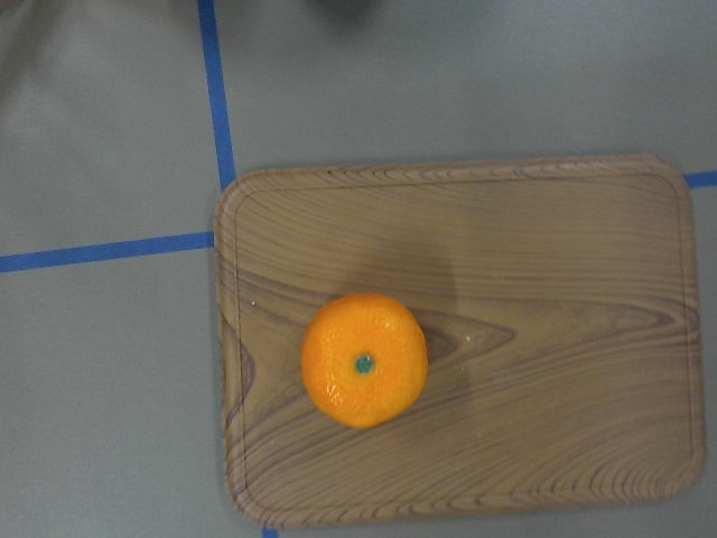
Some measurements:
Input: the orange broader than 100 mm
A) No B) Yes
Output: A
